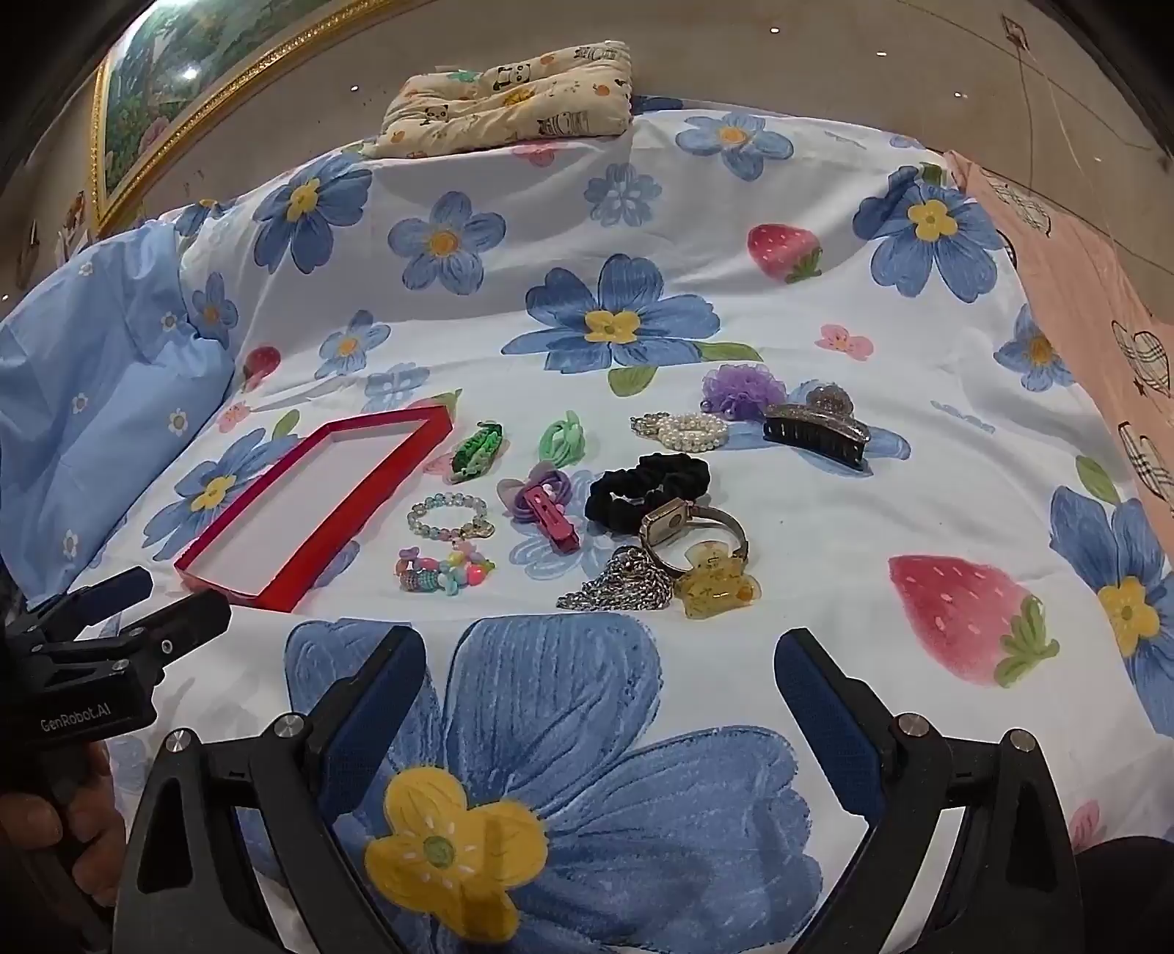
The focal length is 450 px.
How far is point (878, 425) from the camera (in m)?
0.354
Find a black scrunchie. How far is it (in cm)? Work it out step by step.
Pixel: (662, 478)
Edges: (590, 520), (699, 459)
Apparent span = √((699 − 590)² + (520 − 459)²) = 125 px
Actual span ≈ 8.8 cm
Distance = focal length × actual span / apparent span = 450 × 8.8 / 125 = 31.7 cm
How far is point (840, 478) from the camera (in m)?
0.289
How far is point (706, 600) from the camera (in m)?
0.224
